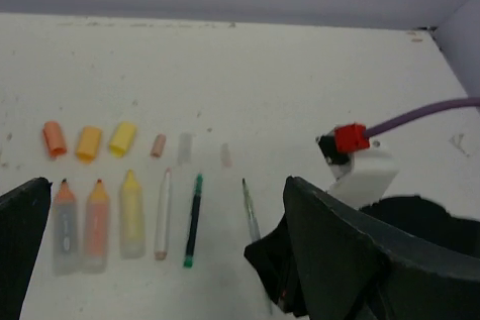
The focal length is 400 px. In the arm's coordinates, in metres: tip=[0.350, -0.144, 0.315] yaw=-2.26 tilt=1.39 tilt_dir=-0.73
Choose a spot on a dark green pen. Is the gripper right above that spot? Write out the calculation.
Dark green pen: at (200, 178)
Going straight down, the gripper lands at: (118, 295)
Gap right in the picture ≈ 0.092 m
Gap up in the picture ≈ 0.140 m
Picture right, in the arm's axes = (cos(yaw), sin(yaw)) = (cos(-2.26), sin(-2.26)) = (-0.636, -0.772)
Picture up, in the arm's axes = (-sin(yaw), cos(yaw)) = (0.772, -0.636)
Move = gap right * picture right + gap up * picture up = 0.092 * (-0.636, -0.772) + 0.140 * (0.772, -0.636) = (0.050, -0.160) m
New position = tip + move = (0.350, -0.144) + (0.050, -0.160) = (0.400, -0.304) m
Distance to move = sqrt(0.050^2 + (-0.160)^2) = 0.168 m
Lined up (within 0.02 m)? 0.168 >= 0.02, so no
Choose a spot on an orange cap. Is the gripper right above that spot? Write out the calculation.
Orange cap: at (52, 131)
Going straight down, the gripper lands at: (118, 295)
Gap right in the picture ≈ -0.094 m
Gap up in the picture ≈ 0.175 m
Picture right, in the arm's axes = (cos(yaw), sin(yaw)) = (cos(-2.26), sin(-2.26)) = (-0.636, -0.772)
Picture up, in the arm's axes = (-sin(yaw), cos(yaw)) = (0.772, -0.636)
Move = gap right * picture right + gap up * picture up = -0.094 * (-0.636, -0.772) + 0.175 * (0.772, -0.636) = (0.195, -0.039) m
New position = tip + move = (0.350, -0.144) + (0.195, -0.039) = (0.545, -0.183) m
Distance to move = sqrt(0.195^2 + (-0.039)^2) = 0.199 m
Lined up (within 0.02 m)? 0.199 >= 0.02, so no
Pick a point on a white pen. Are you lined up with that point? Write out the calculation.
White pen: at (162, 238)
Going straight down, the gripper lands at: (118, 295)
Gap right in the picture ≈ 0.044 m
Gap up in the picture ≈ 0.060 m
Picture right, in the arm's axes = (cos(yaw), sin(yaw)) = (cos(-2.26), sin(-2.26)) = (-0.636, -0.772)
Picture up, in the arm's axes = (-sin(yaw), cos(yaw)) = (0.772, -0.636)
Move = gap right * picture right + gap up * picture up = 0.044 * (-0.636, -0.772) + 0.060 * (0.772, -0.636) = (0.018, -0.072) m
New position = tip + move = (0.350, -0.144) + (0.018, -0.072) = (0.368, -0.216) m
Distance to move = sqrt(0.018^2 + (-0.072)^2) = 0.074 m
Lined up (within 0.02 m)? 0.074 >= 0.02, so no
